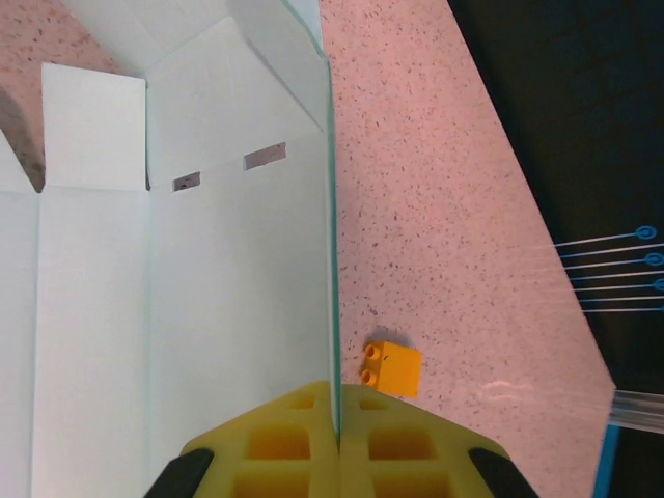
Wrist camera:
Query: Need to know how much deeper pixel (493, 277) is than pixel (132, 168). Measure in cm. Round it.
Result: approx. 22 cm
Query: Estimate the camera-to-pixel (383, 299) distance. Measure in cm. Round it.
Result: approx. 29 cm
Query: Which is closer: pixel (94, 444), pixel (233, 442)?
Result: pixel (233, 442)
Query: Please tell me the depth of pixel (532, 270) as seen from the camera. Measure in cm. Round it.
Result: approx. 44 cm
